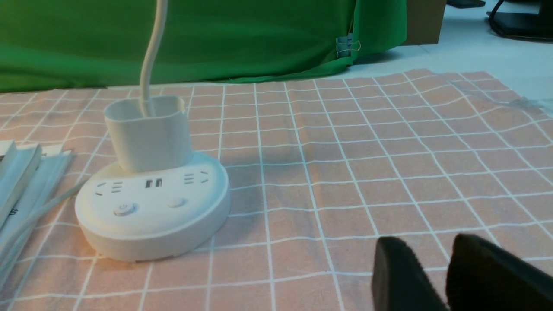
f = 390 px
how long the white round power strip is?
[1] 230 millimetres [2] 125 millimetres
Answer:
2
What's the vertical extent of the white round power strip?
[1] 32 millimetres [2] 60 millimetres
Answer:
1
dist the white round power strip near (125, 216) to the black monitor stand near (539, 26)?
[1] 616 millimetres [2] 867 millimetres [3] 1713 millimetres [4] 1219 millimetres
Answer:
2
